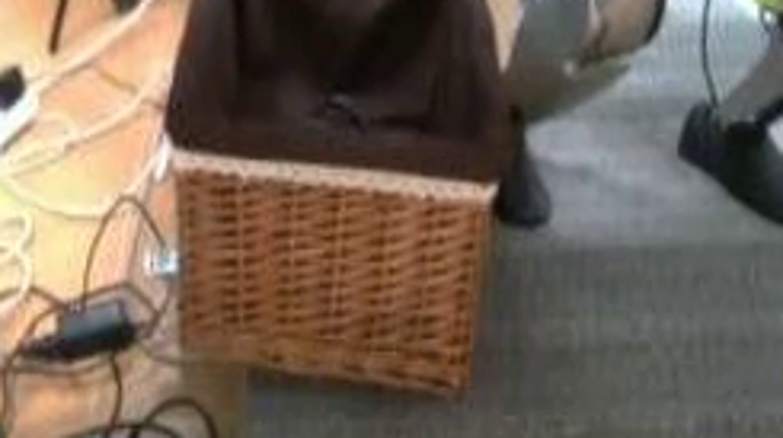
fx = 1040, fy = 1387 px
Report the longest visible dimension of the wicker basket.
A. 29.2 centimetres
B. 9.3 centimetres
C. 16.5 centimetres
-> A
Give me the depth of the wicker basket.
A. 199.8 centimetres
B. 101.2 centimetres
C. 51.3 centimetres
-> B
